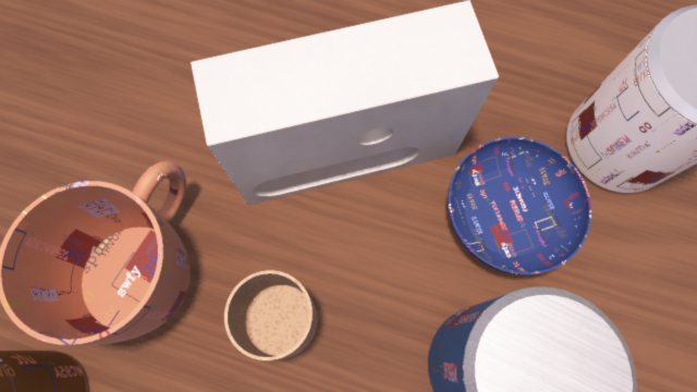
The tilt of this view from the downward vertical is 17°.
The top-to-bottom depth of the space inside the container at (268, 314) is 52 millimeters.
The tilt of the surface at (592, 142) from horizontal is 90°.
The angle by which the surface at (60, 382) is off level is 90°.
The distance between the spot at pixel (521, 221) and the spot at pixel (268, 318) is 176 millimeters.
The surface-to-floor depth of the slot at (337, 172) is 3 millimeters.
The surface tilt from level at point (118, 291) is 0°.
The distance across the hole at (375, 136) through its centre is 21 millimeters.
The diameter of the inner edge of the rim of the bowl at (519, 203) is 87 millimeters.
